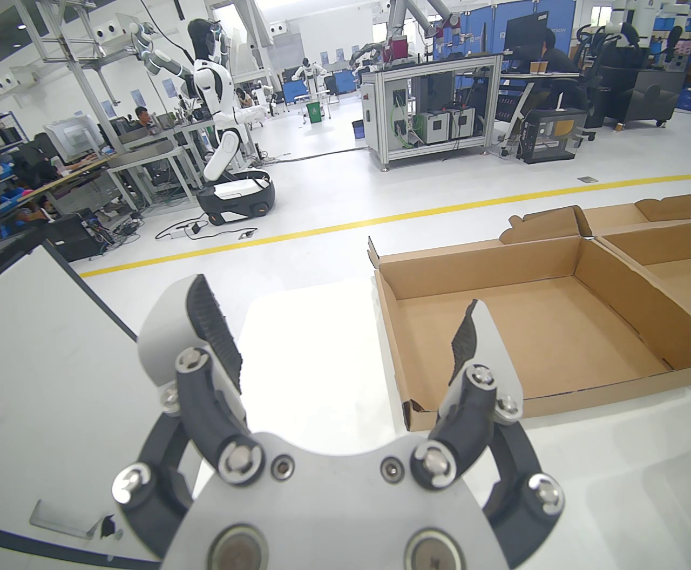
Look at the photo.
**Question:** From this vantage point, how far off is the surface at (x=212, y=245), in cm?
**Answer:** 223.6 cm

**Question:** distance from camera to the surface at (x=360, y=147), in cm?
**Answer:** 367.2 cm

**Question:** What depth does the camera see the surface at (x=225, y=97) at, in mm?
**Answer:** 1993 mm

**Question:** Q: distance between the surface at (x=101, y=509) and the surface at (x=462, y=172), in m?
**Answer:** 3.034 m

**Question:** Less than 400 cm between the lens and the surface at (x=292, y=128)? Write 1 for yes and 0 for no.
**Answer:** 0

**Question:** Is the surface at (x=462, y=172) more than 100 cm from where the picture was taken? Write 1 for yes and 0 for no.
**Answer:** 1

